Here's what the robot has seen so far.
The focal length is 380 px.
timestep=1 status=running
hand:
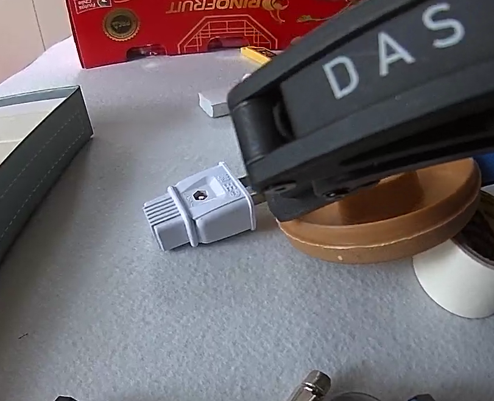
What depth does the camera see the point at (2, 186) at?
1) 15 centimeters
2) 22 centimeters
1

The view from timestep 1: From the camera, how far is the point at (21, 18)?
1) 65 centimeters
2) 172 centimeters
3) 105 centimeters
3

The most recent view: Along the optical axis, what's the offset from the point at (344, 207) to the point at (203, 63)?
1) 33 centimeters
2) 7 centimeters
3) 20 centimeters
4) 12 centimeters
3

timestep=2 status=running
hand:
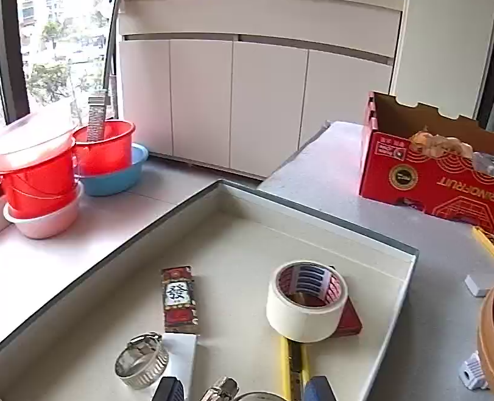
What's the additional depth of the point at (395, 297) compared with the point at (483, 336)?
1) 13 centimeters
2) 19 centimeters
2

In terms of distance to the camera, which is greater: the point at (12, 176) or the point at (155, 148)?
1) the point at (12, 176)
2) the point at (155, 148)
2

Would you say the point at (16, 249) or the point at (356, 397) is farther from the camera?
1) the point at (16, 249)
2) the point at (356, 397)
1

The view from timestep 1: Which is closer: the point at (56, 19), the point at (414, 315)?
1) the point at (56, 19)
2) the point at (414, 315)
2

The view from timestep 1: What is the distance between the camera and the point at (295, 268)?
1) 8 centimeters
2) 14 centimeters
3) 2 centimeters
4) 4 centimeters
2

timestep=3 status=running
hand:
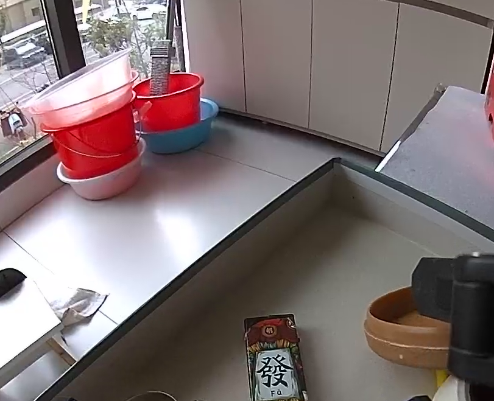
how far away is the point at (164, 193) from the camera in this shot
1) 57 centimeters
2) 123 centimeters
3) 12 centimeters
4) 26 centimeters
2

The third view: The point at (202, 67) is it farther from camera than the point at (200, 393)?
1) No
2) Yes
2

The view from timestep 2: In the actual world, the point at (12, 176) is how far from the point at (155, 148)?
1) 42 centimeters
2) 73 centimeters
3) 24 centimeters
2

